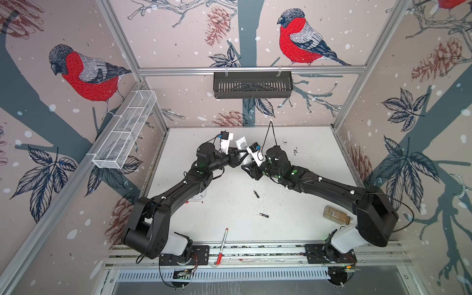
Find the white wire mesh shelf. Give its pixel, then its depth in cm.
(135, 114), 88.8 cm
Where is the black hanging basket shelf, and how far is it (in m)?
(227, 84), 0.978 m
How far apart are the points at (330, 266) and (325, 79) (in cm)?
92.6
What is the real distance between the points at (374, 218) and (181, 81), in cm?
105.7
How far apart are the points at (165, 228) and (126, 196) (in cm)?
57.3
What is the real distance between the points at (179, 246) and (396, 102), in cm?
103.3
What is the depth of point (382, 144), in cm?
83.2
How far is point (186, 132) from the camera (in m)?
1.245
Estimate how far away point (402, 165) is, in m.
0.738
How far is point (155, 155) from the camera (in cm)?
117.7
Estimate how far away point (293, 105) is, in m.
1.178
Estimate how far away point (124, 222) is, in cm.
86.0
